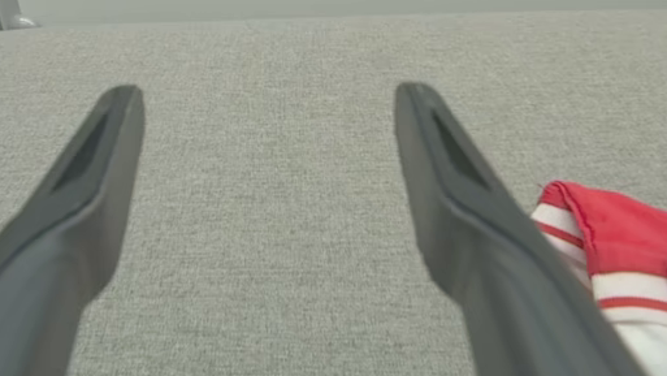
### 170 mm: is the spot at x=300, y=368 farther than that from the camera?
yes

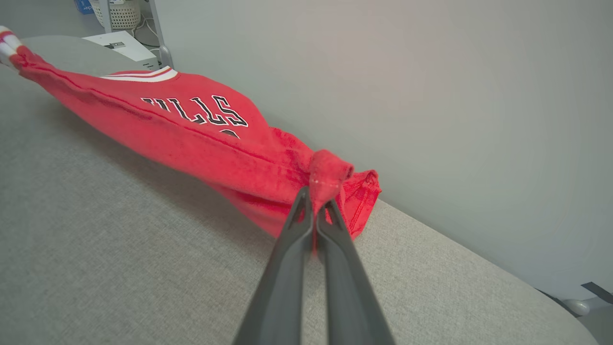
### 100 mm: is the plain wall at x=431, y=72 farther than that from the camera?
yes

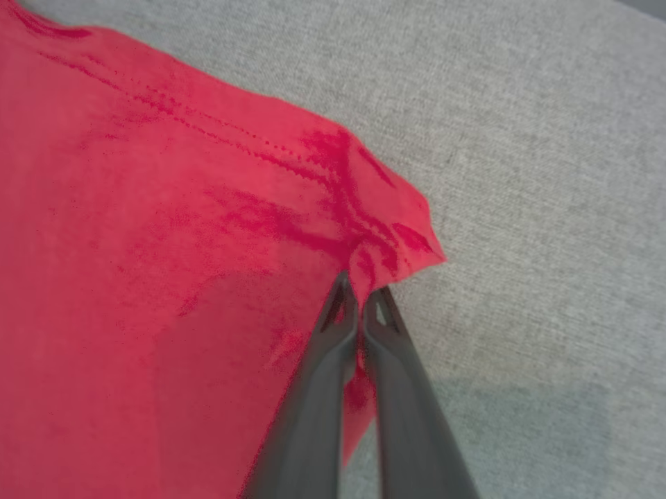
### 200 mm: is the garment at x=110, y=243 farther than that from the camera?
no

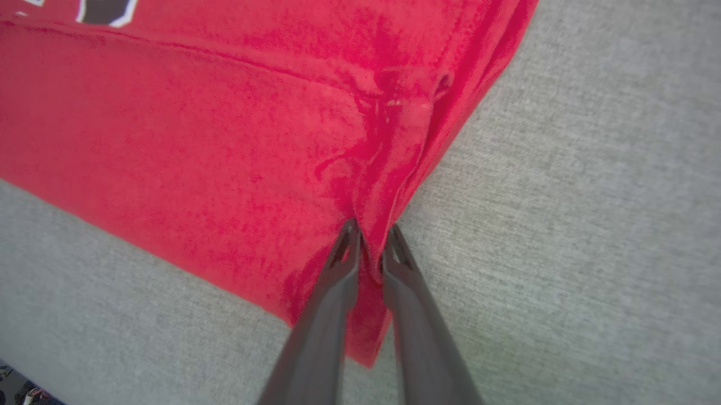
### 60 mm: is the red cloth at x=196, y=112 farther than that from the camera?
yes

